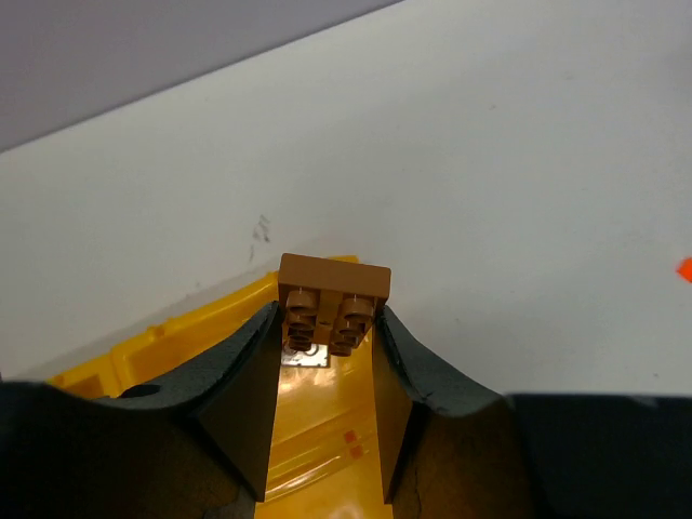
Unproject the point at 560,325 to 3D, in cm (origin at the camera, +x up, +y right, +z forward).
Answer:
(-5.3, 17.9, 34.9)

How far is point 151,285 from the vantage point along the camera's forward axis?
14.38 inches

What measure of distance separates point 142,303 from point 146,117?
0.181 metres

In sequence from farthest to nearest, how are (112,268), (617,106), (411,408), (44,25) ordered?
(617,106) > (112,268) > (44,25) > (411,408)

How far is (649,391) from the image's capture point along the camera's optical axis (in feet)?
1.102

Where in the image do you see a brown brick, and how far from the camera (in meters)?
(333, 292), 0.119 meters

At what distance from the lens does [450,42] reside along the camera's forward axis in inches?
16.36

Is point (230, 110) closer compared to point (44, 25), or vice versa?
point (44, 25)

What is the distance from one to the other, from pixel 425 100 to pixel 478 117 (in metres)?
0.052

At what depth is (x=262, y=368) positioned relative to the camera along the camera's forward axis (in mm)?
108

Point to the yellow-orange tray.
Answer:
(324,433)

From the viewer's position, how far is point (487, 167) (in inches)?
15.11

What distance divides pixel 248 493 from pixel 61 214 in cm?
38.5

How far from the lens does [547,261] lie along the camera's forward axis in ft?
1.188

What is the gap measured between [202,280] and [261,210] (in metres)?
0.080

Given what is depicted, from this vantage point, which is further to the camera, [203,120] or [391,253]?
[203,120]

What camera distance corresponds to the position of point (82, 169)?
1.289 ft

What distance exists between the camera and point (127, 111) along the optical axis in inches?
15.99

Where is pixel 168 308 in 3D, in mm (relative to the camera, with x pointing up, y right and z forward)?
(-40, -151, 360)
